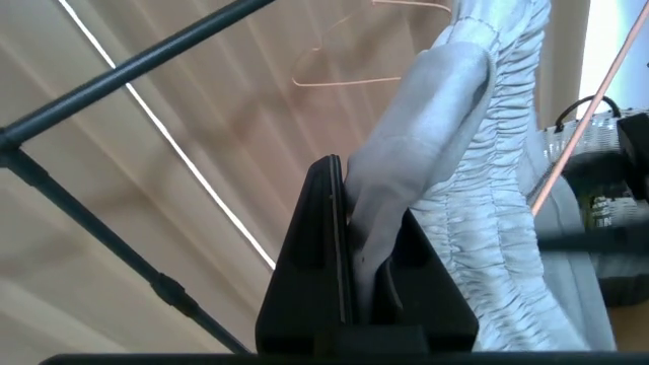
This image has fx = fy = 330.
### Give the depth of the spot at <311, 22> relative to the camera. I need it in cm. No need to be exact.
73 cm

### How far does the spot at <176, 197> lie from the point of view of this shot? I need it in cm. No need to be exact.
75 cm

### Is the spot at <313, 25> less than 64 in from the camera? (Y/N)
Y

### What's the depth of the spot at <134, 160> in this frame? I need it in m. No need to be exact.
0.69 m

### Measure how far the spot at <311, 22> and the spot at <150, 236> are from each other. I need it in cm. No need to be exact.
60 cm

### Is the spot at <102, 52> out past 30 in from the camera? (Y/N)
N

